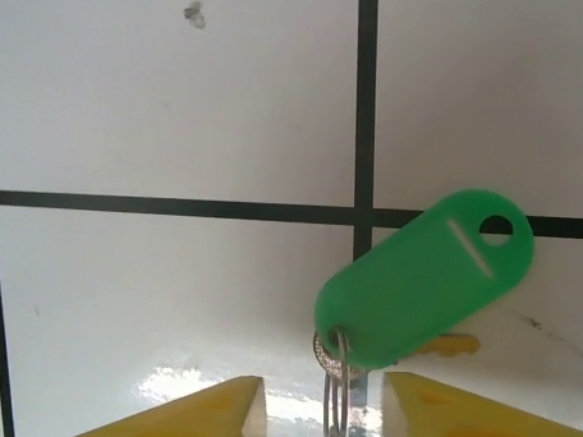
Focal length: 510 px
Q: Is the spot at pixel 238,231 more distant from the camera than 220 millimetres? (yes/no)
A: no
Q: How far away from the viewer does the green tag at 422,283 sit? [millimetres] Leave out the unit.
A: 101
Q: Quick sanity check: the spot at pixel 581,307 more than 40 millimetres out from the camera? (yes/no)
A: yes
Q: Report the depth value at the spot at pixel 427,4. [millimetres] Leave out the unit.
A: 95
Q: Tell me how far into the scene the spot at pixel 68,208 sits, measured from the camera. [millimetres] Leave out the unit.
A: 128
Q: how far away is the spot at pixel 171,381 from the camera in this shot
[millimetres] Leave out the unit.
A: 127
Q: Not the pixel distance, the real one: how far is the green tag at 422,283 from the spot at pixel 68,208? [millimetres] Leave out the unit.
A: 87
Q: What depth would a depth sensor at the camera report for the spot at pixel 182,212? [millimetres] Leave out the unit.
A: 118
